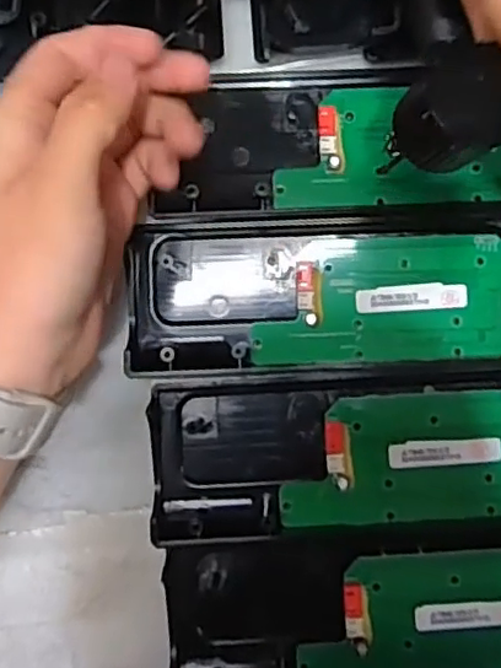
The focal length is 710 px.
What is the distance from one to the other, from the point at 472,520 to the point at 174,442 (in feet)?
0.44

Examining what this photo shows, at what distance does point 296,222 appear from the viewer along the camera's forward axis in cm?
31.8

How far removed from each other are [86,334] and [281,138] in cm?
13.3

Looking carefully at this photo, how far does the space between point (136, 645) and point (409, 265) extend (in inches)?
8.17

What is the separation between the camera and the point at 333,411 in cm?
31.2

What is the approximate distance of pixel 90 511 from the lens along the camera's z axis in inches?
12.84

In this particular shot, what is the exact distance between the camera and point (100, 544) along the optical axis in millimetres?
326

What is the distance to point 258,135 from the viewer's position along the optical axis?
0.32 meters

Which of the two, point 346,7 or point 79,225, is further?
point 346,7

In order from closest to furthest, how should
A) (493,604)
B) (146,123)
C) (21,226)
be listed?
(21,226), (146,123), (493,604)

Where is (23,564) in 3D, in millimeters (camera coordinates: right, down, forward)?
(-99, 101, 324)

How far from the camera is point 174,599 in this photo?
0.32 m

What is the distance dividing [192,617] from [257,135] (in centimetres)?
21.6

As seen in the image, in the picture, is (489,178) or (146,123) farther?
(489,178)

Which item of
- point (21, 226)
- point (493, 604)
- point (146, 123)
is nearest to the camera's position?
point (21, 226)

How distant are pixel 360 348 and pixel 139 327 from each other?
0.10m

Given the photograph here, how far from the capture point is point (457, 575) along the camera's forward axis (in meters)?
0.31

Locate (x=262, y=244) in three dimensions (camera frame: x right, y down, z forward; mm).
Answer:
(6, -41, 321)

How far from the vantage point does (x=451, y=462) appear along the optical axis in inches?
12.24

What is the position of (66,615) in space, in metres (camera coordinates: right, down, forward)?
(-0.080, 0.123, 0.324)

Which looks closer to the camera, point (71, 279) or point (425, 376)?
point (71, 279)

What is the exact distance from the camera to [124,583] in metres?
0.33

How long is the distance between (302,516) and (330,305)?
9.3cm
